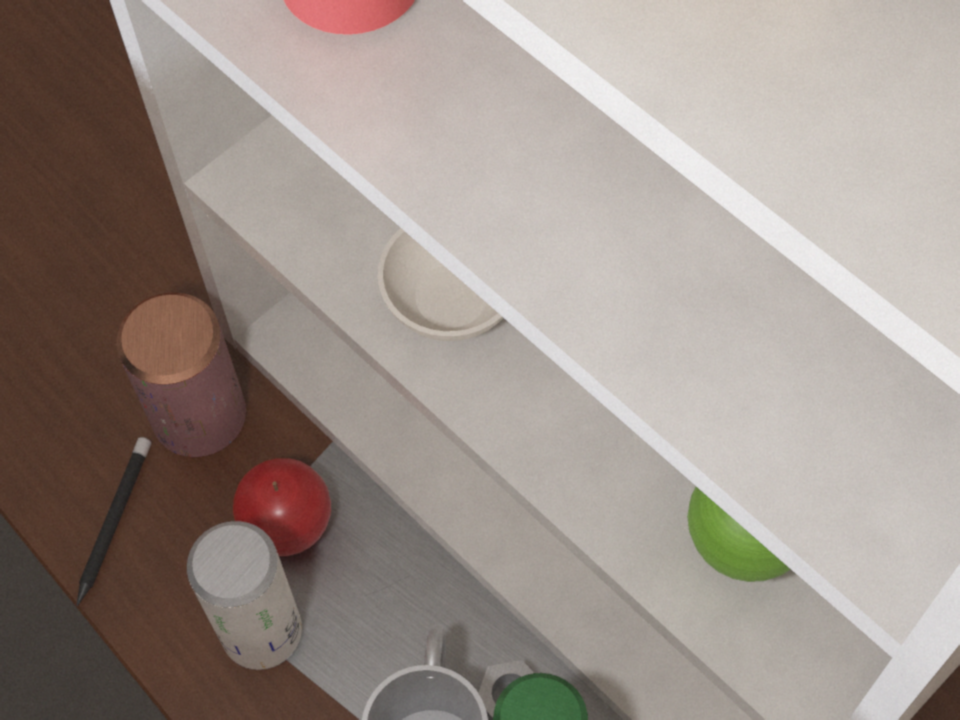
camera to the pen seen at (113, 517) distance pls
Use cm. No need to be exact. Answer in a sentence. The camera sees the pen seen at (113, 517) at a depth of 110 cm.
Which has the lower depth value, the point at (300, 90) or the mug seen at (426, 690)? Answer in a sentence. Weighing the point at (300, 90) against the mug seen at (426, 690) for camera distance, the nearer is the point at (300, 90).
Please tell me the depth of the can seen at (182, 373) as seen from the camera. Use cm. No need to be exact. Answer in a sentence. From where the picture was taken, the can seen at (182, 373) is about 102 cm away.
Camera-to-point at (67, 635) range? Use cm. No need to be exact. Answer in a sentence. The point at (67, 635) has a depth from the camera of 174 cm.
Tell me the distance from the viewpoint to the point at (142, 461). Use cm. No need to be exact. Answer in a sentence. Looking through the camera, the point at (142, 461) is about 112 cm away.
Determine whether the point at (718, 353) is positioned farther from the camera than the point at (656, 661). no
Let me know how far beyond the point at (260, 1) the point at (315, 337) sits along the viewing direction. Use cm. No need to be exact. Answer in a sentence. The distance from the camera to the point at (315, 337) exceeds that to the point at (260, 1) by 37 cm.
